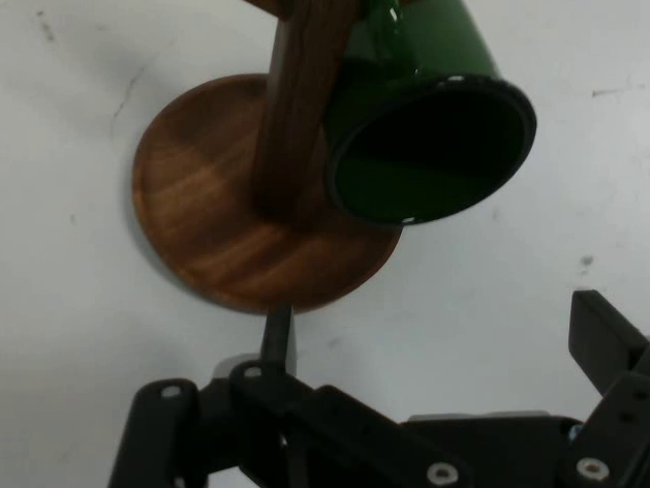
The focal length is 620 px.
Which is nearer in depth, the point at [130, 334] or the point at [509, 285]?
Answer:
The point at [130, 334], I think.
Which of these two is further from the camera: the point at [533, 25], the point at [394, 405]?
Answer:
I'd go with the point at [533, 25].
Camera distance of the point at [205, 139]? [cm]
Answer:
About 34.9 centimetres.
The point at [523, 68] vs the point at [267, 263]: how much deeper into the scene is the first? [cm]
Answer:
It's 11.1 centimetres farther away.
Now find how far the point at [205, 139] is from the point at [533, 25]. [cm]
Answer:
Roughly 26.2 centimetres in a straight line.
